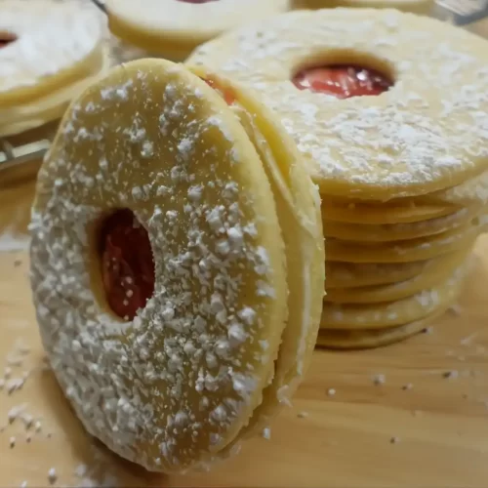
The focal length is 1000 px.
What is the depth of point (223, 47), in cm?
20.3
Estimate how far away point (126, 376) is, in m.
0.162
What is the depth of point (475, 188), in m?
0.178
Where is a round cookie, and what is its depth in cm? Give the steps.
Position in the image: (178, 262)
Edge pixels: (154, 60), (181, 469)
Apparent span = sqrt((181 - 154)^2 + (469 - 60)^2) = 410 px
Actual span ≈ 6.4 cm
Depth = focal length * actual span / apparent span = 1000 * 6.4 / 410 = 15.6 cm
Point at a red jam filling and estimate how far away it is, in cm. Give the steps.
Position in the image: (126, 264)
Edge pixels: (121, 210), (131, 319)
Apparent span = sqrt((131 - 121)^2 + (319 - 210)^2) = 109 px
Actual span ≈ 1.9 cm
Depth = focal length * actual span / apparent span = 1000 * 1.9 / 109 = 17.4 cm
